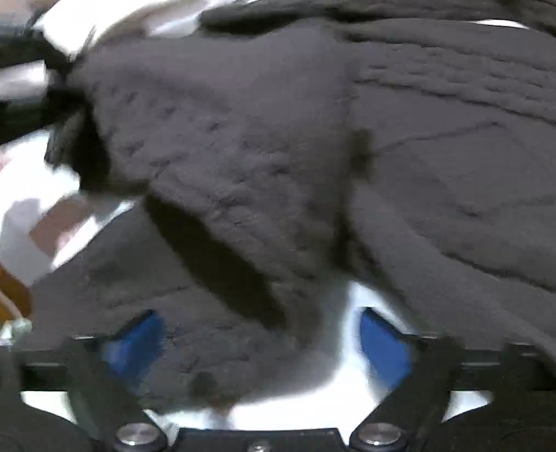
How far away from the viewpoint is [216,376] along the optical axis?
181 millimetres

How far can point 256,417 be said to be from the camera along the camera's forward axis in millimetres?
176

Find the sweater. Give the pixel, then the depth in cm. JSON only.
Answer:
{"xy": [483, 172], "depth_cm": 21.7}

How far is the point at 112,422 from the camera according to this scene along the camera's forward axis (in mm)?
58

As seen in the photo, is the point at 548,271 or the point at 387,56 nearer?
the point at 548,271

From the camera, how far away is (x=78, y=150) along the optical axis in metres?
0.287

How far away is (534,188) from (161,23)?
442 millimetres

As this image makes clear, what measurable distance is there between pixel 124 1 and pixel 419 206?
41.5cm

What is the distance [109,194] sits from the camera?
0.318 meters

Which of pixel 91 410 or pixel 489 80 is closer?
pixel 91 410

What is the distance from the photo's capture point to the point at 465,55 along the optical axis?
26.7 cm

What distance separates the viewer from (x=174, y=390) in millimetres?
177

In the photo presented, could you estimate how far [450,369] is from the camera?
79 millimetres

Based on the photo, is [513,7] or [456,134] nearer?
[456,134]

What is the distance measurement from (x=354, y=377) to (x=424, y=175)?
0.123 m

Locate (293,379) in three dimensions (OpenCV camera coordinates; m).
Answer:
(0.008, 0.073, 0.184)

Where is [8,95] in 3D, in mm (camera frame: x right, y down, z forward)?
(-192, -94, 235)

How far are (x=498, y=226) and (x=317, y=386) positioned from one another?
0.124m
